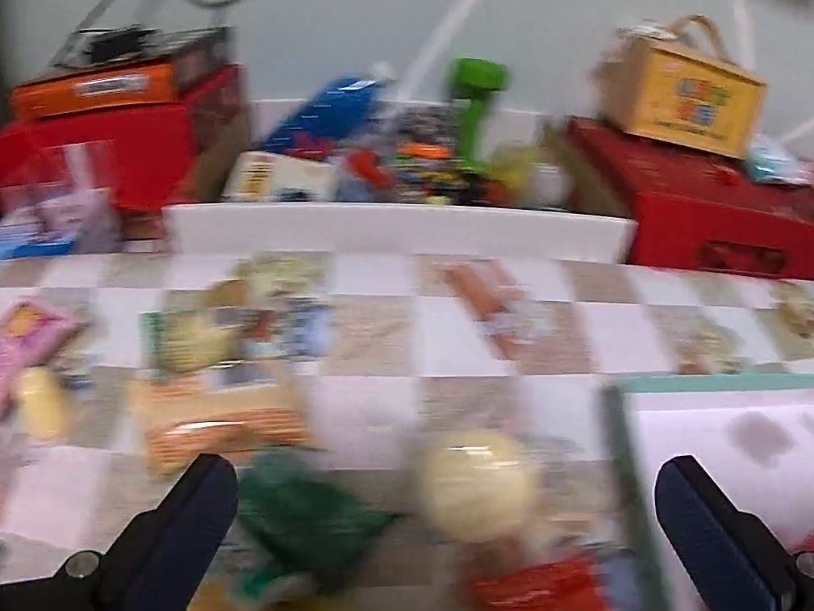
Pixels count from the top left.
Compared with the yellow carry box at pixel (688, 94), is the pale round bun at pixel (478, 482) the object that calls for a narrower grip from the robot hand?
yes
Reading the scene left to right like a line of text, which comes first, the green pack at pixel (309, 514) or the pale round bun at pixel (478, 482)?
the green pack
If a robot mixed up left and right and fetched what it thought was the left one of the pale round bun at pixel (478, 482) and the green pack at pixel (309, 514) in this image, which would it bring, the pale round bun at pixel (478, 482) or the green pack at pixel (309, 514)?
the pale round bun
When grasped by the same hand, would the pale round bun at pixel (478, 482) stick out less far from the fingers than the yellow carry box at pixel (688, 94)?
yes
